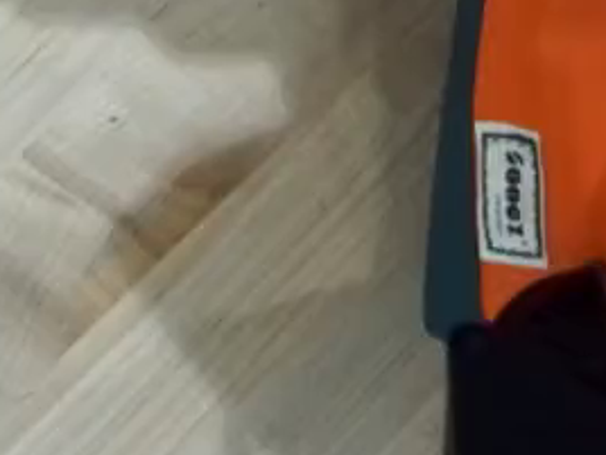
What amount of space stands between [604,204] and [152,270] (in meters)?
0.129

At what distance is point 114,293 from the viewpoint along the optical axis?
244 mm

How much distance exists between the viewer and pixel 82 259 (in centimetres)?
24.2

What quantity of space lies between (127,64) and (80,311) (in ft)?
0.230

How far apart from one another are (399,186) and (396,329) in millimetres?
44

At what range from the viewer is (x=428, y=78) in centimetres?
24.6

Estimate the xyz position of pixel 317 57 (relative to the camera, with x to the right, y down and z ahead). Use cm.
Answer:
(0.5, -4.9, 24.2)

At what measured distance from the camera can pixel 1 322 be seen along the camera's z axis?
24.2cm

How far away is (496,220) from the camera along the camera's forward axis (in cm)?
20.2

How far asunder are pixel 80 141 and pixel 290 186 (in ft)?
0.191

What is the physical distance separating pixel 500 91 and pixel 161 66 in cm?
9.6

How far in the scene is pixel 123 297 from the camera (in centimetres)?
24.4

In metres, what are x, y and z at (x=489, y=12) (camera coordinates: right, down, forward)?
(0.047, -0.054, 0.202)

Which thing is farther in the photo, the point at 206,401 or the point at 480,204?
the point at 206,401

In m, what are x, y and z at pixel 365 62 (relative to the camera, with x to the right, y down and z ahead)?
(0.019, -0.049, 0.244)

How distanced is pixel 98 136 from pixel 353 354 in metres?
0.097

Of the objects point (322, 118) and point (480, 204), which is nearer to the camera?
point (480, 204)

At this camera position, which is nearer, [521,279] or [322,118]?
[521,279]

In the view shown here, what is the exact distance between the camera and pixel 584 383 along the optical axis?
143mm

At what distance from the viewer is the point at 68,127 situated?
23.8 centimetres

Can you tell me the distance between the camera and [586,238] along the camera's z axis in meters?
0.184
